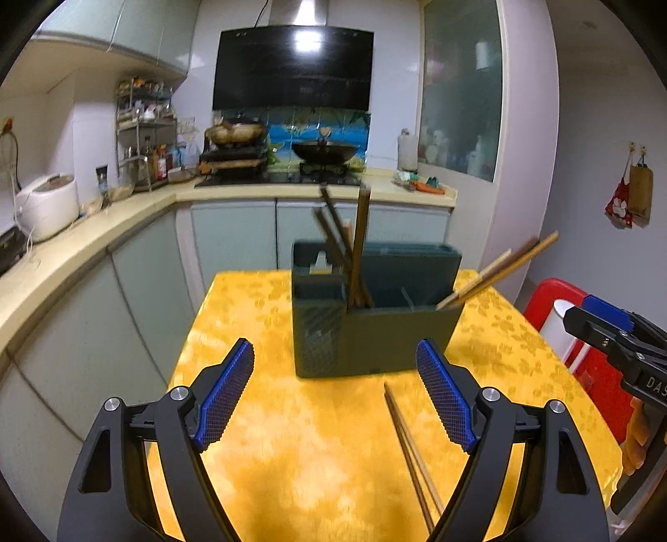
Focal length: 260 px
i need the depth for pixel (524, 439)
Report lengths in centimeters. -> Approximately 5.6 cm.
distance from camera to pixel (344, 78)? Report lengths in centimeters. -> 105.6 cm.
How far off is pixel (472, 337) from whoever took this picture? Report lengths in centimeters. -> 40.3 cm from the camera.
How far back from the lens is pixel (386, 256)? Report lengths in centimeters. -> Roughly 28.7 cm.
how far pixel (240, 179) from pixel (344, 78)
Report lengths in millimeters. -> approx 770 mm
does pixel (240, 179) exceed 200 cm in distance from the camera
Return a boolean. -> False
